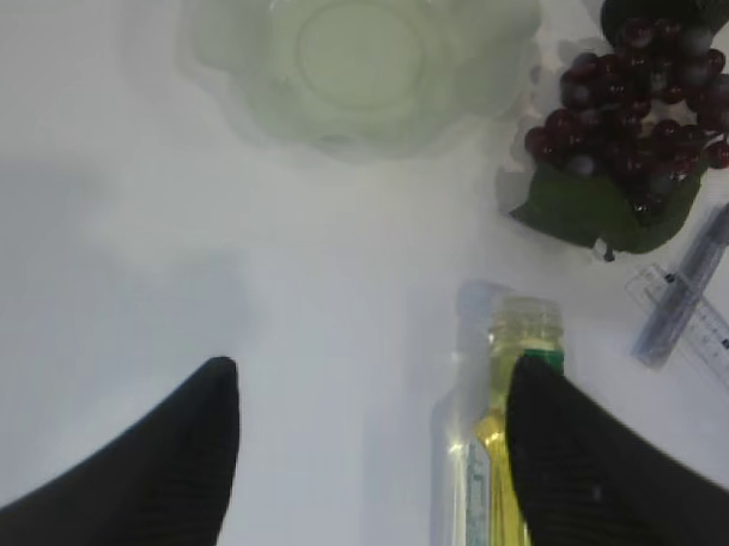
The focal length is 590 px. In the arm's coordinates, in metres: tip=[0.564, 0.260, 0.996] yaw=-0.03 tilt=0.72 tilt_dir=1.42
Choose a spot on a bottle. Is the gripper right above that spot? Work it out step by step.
Bottle: at (526, 323)
Spot straight below the gripper: (325, 431)
Gap right in the image ≈ 0.107 m
Gap up in the image ≈ 0.056 m
Image right, in the arm's axes = (cos(yaw), sin(yaw)) = (cos(-0.03), sin(-0.03)) = (1.000, -0.030)
Image up, in the arm's axes = (-sin(yaw), cos(yaw)) = (0.030, 1.000)
Move = gap right * image right + gap up * image up = 0.107 * (1.000, -0.030) + 0.056 * (0.030, 1.000) = (0.109, 0.053) m
New position = tip + move = (0.564, 0.260) + (0.109, 0.053) = (0.673, 0.313) m
Length of the move = sqrt(0.109^2 + 0.053^2) = 0.121 m
Lined up (within 0.02 m)? 0.121 >= 0.02, so no
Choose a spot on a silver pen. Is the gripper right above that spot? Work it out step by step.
Silver pen: at (675, 311)
Spot straight below the gripper: (325, 431)
Gap right in the image ≈ 0.223 m
Gap up in the image ≈ 0.076 m
Image right, in the arm's axes = (cos(yaw), sin(yaw)) = (cos(-0.03), sin(-0.03)) = (1.000, -0.030)
Image up, in the arm's axes = (-sin(yaw), cos(yaw)) = (0.030, 1.000)
Move = gap right * image right + gap up * image up = 0.223 * (1.000, -0.030) + 0.076 * (0.030, 1.000) = (0.225, 0.069) m
New position = tip + move = (0.564, 0.260) + (0.225, 0.069) = (0.789, 0.329) m
Length of the move = sqrt(0.225^2 + 0.069^2) = 0.235 m
Lined up (within 0.02 m)? 0.235 >= 0.02, so no
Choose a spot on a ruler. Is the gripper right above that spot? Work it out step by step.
Ruler: at (717, 347)
Spot straight below the gripper: (325, 431)
Gap right in the image ≈ 0.247 m
Gap up in the image ≈ 0.054 m
Image right, in the arm's axes = (cos(yaw), sin(yaw)) = (cos(-0.03), sin(-0.03)) = (1.000, -0.030)
Image up, in the arm's axes = (-sin(yaw), cos(yaw)) = (0.030, 1.000)
Move = gap right * image right + gap up * image up = 0.247 * (1.000, -0.030) + 0.054 * (0.030, 1.000) = (0.249, 0.047) m
New position = tip + move = (0.564, 0.260) + (0.249, 0.047) = (0.813, 0.307) m
Length of the move = sqrt(0.249^2 + 0.047^2) = 0.253 m
Lined up (within 0.02 m)? 0.253 >= 0.02, so no
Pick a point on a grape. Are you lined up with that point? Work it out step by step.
Grape: at (696, 40)
Spot straight below the gripper: (325, 431)
Gap right in the image ≈ 0.223 m
Gap up in the image ≈ 0.235 m
Image right, in the arm's axes = (cos(yaw), sin(yaw)) = (cos(-0.03), sin(-0.03)) = (1.000, -0.030)
Image up, in the arm's axes = (-sin(yaw), cos(yaw)) = (0.030, 1.000)
Move = gap right * image right + gap up * image up = 0.223 * (1.000, -0.030) + 0.235 * (0.030, 1.000) = (0.230, 0.228) m
New position = tip + move = (0.564, 0.260) + (0.230, 0.228) = (0.794, 0.488) m
Length of the move = sqrt(0.230^2 + 0.228^2) = 0.324 m
Lined up (within 0.02 m)? 0.324 >= 0.02, so no
